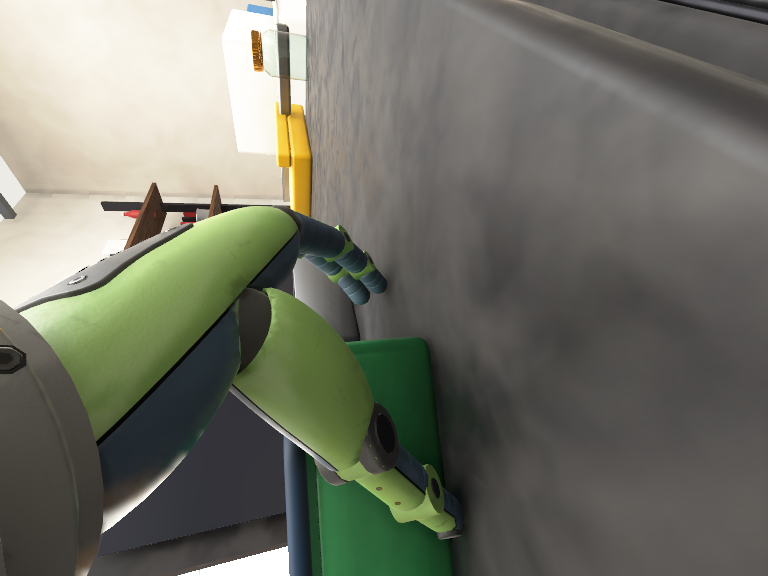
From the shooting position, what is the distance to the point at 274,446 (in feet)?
1.544

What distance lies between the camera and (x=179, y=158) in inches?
124.77

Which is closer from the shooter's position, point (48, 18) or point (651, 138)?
point (651, 138)

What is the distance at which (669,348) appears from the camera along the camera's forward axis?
6.1 cm

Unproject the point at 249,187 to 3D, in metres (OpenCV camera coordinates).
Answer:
(-1.467, -1.096, 3.549)

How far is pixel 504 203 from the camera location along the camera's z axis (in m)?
0.104

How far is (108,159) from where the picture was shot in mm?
3034

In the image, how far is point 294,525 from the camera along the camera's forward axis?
4.45 inches

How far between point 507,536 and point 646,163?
0.120m

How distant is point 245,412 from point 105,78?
346.5 cm

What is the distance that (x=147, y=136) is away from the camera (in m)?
2.969

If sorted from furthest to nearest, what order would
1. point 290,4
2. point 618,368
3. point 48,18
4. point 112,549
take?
1. point 48,18
2. point 290,4
3. point 112,549
4. point 618,368

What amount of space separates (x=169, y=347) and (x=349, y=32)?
35.3cm

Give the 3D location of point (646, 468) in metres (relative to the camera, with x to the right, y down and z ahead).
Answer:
(0.053, 0.037, 0.066)

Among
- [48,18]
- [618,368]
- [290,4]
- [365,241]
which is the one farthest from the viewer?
[48,18]

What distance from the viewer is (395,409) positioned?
152mm

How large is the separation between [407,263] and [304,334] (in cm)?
11.7

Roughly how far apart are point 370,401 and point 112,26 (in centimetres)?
362.2

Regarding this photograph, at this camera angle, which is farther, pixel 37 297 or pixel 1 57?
pixel 1 57

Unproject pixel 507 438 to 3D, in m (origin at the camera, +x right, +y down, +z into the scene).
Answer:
(0.041, 0.050, 0.109)

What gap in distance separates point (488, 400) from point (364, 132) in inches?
9.23

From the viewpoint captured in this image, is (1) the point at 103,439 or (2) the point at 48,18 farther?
(2) the point at 48,18

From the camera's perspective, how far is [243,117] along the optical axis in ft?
4.954
